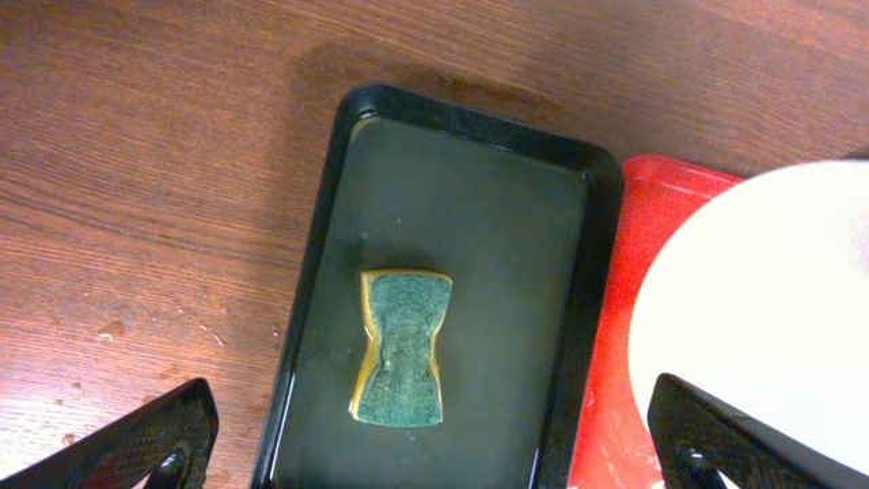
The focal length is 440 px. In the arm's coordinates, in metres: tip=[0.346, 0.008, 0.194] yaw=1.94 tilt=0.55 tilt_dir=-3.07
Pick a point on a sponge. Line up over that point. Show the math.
Sponge: pixel (405, 294)
Going straight down, the gripper lands at: (383, 318)
Offset right in the picture: about 0.012 m
Offset up in the picture: about 0.015 m
Picture right, in the arm's axes = (cos(yaw), sin(yaw)) = (cos(1.94), sin(1.94)) = (-0.361, 0.933)
Picture up, in the arm's axes = (-sin(yaw), cos(yaw)) = (-0.933, -0.361)
Move = offset right * picture right + offset up * picture up = 0.012 * (-0.361, 0.933) + 0.015 * (-0.933, -0.361) = (-0.018, 0.006) m
New position = tip + move = (0.346, 0.008) + (-0.018, 0.006) = (0.328, 0.014) m
Length of the move = sqrt((-0.018)^2 + 0.006^2) = 0.019 m
Lined up before moving (within 0.02 m)? 0.019 < 0.02, so yes
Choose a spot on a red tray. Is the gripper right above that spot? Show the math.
Red tray: pixel (671, 185)
Going straight down, the gripper lands at: (383, 318)
Offset right in the picture: about 0.220 m
Offset up in the picture: about 0.096 m
Picture right, in the arm's axes = (cos(yaw), sin(yaw)) = (cos(1.94), sin(1.94)) = (-0.361, 0.933)
Picture up, in the arm's axes = (-sin(yaw), cos(yaw)) = (-0.933, -0.361)
Move = offset right * picture right + offset up * picture up = 0.220 * (-0.361, 0.933) + 0.096 * (-0.933, -0.361) = (-0.169, 0.171) m
New position = tip + move = (0.346, 0.008) + (-0.169, 0.171) = (0.177, 0.179) m
Length of the move = sqrt((-0.169)^2 + 0.171^2) = 0.240 m
Lined up (within 0.02 m)? 0.240 >= 0.02, so no
